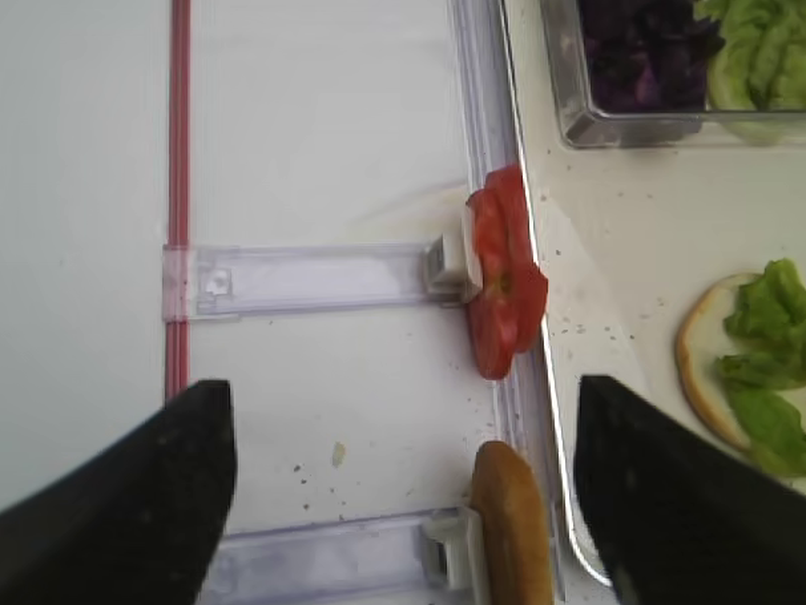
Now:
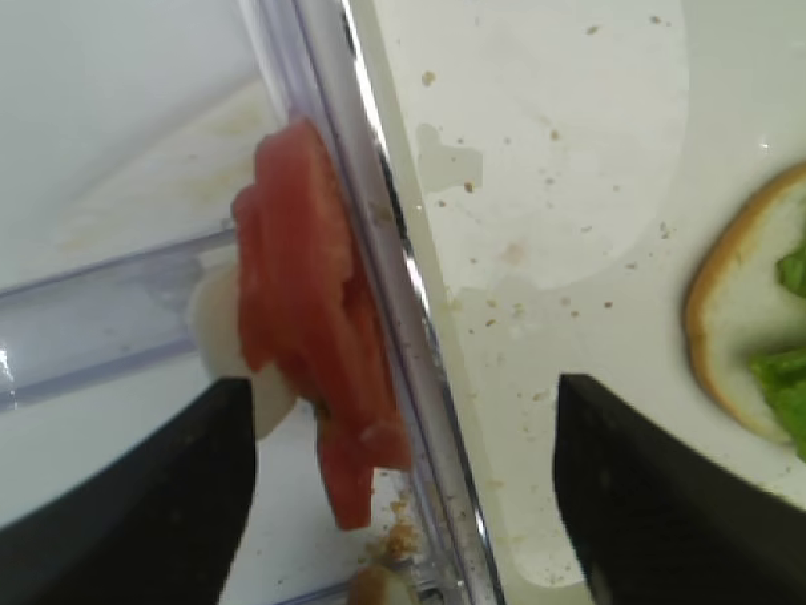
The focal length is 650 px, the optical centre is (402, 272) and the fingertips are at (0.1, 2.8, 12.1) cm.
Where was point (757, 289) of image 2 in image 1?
[713, 332]
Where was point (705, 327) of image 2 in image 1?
[688, 349]
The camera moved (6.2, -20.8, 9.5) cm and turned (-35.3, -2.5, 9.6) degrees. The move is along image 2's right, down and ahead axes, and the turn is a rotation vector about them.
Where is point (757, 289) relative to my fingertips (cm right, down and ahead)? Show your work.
In image 1: (713, 332)
Lens distortion: small
Corrected for the turn = (713, 332) rotated by (35.3, 2.5, -9.6) degrees = (779, -179)
Shift in y = -179 − 289 = -468 px
Pixels from centre = -179 − 272 = -451 px
Depth = (focal length × move down − pixels from centre × move ahead) ÷ shift = (650 × (-20.8) − (-451) × 9.5) ÷ (-468) = (-13520 − (-4284.5)) ÷ (-468) = -9235.5 ÷ (-468) = 19.7 cm
Right of the camera = (x − centre x) × depth ÷ focal length = (757 − 402) × 19.7 ÷ 650 = 10.8 cm
Down from the camera = (y − centre y) × depth ÷ focal length = (289 − 272) × 19.7 ÷ 650 = 0.5 cm
Offset = (right, down, depth) − fingertips = (10.8, 0.5, 19.7) − (0.1, 2.8, 12.1) = (10.7, -2.3, 7.6) cm
Would closing now pinch that exact spot? no
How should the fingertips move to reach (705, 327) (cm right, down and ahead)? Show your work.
In image 1: (688, 349)
Lens distortion: small
Corrected for the turn = (688, 349) rotated by (35.3, 2.5, -9.6) degrees = (745, -149)
Shift in y = -149 − 327 = -476 px
Pixels from centre = -149 − 272 = -421 px
Depth = (focal length × move down − pixels from centre × move ahead) ÷ shift = (650 × (-20.8) − (-421) × 9.5) ÷ (-476) = (-13520 − (-3999.5)) ÷ (-476) = -9520.5 ÷ (-476) = 20.0 cm
Right of the camera = (x − centre x) × depth ÷ focal length = (705 − 402) × 20.0 ÷ 650 = 9.3 cm
Down from the camera = (y − centre y) × depth ÷ focal length = (327 − 272) × 20.0 ÷ 650 = 1.7 cm
Offset = (right, down, depth) − fingertips = (9.3, 1.7, 20.0) − (0.1, 2.8, 12.1) = (9.2, -1.1, 7.9) cm
Would closing now pinch that exact spot? no
